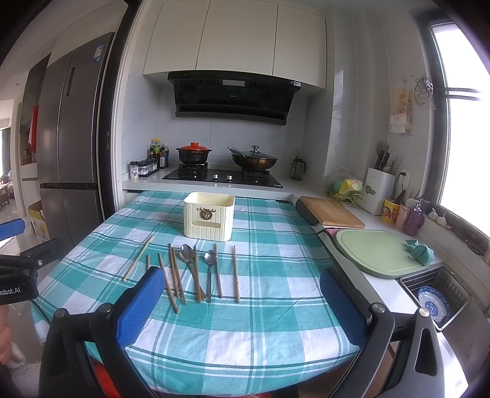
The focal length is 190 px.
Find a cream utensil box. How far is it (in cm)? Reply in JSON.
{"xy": [208, 213], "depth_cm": 58.7}
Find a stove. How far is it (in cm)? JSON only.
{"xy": [186, 171], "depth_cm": 124.4}
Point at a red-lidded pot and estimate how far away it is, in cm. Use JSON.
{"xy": [193, 154], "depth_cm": 120.0}
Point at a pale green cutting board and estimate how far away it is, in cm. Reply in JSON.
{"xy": [380, 253], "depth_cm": 47.2}
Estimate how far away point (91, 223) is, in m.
1.010
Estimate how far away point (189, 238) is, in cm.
62.6
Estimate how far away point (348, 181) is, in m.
0.919
